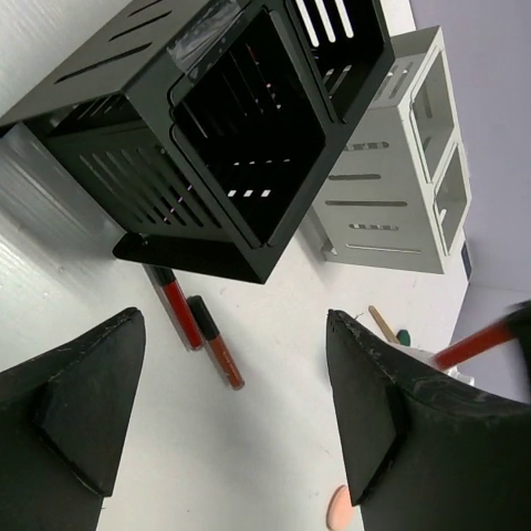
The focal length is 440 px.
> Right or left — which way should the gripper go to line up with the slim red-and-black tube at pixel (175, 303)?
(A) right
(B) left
B
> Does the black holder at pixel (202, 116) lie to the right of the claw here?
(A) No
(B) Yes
A
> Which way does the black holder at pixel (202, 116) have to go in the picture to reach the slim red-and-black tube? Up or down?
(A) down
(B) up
A
